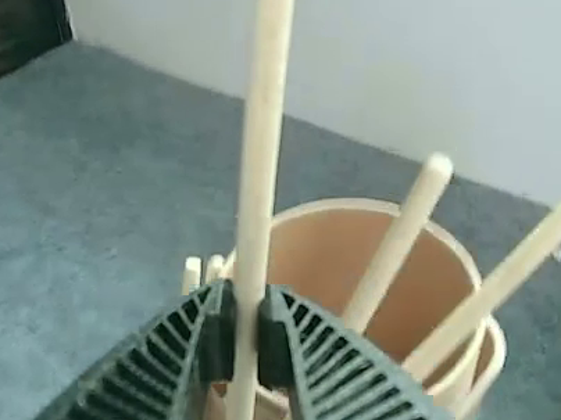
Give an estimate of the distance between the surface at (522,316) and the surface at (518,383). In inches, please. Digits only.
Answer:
2.0
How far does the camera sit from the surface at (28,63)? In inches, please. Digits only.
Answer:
28.1
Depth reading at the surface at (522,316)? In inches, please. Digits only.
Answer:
15.6
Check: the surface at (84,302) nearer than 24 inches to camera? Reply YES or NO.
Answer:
YES.
